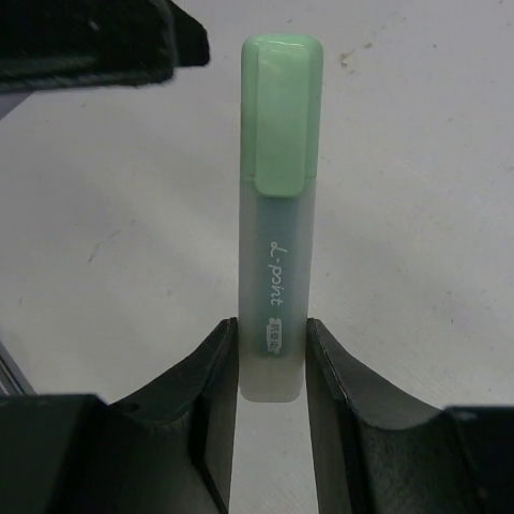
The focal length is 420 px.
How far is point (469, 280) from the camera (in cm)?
34.9
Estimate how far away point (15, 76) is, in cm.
6.6
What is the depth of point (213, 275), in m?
0.39
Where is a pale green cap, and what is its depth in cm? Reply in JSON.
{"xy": [282, 64], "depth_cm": 11.3}
